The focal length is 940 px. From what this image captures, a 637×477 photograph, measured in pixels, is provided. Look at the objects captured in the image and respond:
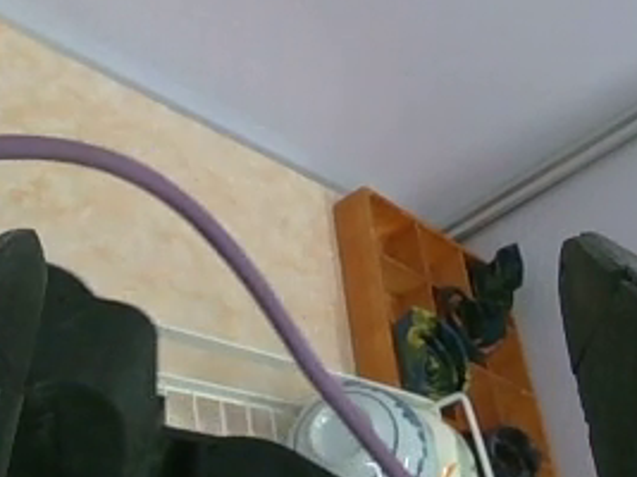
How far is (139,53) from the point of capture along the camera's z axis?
34.85 inches

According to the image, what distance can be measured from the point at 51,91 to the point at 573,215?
0.65m

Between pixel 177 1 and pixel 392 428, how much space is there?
42.6 cm

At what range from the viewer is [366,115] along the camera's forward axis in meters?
1.02

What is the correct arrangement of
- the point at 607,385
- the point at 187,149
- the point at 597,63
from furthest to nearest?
the point at 597,63 > the point at 187,149 > the point at 607,385

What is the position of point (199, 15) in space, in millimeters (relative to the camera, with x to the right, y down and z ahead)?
(-112, -209, 857)

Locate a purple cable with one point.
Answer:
(239, 254)

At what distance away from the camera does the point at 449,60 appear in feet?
3.19

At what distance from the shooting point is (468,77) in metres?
1.00

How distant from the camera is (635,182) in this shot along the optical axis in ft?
3.58

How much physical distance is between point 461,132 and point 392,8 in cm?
23.2

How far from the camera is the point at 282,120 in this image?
1002 millimetres

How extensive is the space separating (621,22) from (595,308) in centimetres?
90.8

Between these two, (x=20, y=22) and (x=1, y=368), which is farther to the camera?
(x=20, y=22)

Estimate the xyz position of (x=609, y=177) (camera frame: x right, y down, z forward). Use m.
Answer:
(0.346, -0.073, 1.114)

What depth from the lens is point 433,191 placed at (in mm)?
1171

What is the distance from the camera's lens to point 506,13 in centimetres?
92.7

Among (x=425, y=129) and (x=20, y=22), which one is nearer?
(x=20, y=22)
